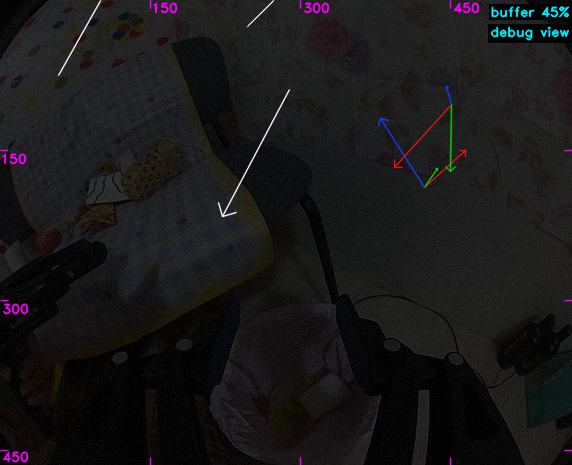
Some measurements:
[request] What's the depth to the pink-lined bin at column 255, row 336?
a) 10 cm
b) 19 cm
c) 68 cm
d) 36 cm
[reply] d
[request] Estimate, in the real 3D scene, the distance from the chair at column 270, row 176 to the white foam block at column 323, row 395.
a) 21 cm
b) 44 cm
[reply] b
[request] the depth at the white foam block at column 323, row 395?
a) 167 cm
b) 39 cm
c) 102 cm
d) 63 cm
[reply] b
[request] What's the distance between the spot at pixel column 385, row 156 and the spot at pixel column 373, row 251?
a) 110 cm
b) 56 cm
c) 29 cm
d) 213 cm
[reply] c
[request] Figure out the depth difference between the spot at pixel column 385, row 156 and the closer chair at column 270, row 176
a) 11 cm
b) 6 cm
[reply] a
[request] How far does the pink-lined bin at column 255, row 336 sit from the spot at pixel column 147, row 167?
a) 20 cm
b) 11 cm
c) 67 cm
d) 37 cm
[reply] d
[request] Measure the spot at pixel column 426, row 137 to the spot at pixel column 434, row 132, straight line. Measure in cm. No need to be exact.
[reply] 2 cm.
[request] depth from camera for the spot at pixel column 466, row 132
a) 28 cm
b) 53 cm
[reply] a
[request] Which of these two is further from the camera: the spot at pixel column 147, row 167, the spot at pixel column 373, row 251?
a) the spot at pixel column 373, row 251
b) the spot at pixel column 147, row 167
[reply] a
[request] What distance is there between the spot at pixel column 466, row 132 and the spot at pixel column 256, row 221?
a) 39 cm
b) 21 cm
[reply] a
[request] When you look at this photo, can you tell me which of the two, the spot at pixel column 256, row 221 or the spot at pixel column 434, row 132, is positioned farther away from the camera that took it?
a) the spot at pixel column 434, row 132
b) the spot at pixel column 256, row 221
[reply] a
